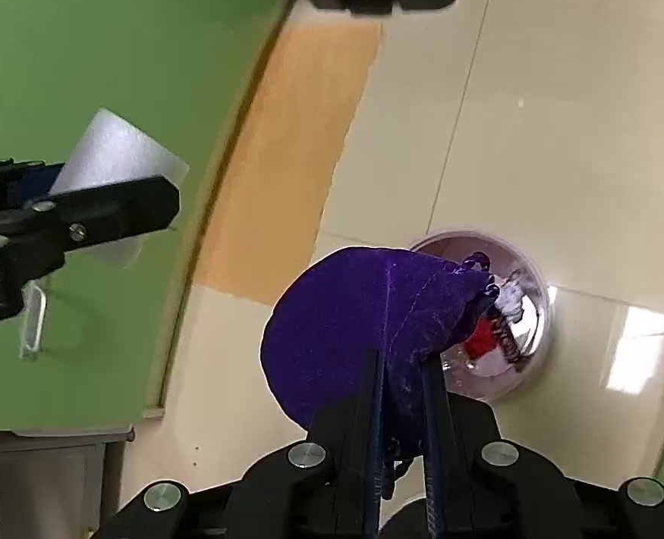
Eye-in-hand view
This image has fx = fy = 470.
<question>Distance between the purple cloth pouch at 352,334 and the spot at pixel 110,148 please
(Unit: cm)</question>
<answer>10.7 centimetres</answer>
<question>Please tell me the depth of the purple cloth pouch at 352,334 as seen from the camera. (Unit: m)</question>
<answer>0.131 metres</answer>
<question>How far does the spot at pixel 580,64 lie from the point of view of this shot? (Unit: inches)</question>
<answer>26.9 inches</answer>
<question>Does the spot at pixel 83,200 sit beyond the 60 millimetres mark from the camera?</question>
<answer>yes</answer>
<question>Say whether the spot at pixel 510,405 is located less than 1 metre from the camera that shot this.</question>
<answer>yes</answer>
